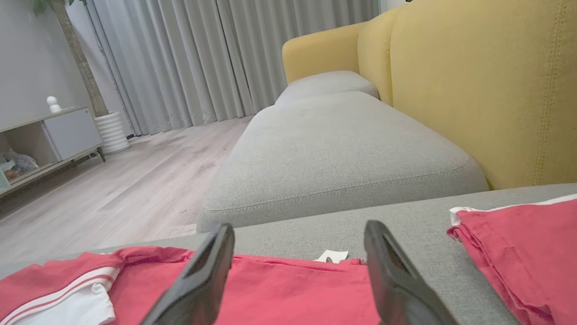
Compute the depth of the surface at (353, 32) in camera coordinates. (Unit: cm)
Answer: 260.0 cm
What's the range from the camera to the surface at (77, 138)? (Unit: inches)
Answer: 102.4 in
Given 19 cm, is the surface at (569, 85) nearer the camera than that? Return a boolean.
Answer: false
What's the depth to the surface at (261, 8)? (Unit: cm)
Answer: 342.8 cm
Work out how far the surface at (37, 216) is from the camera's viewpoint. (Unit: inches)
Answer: 72.1 in
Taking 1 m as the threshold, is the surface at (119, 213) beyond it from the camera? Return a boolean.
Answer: true
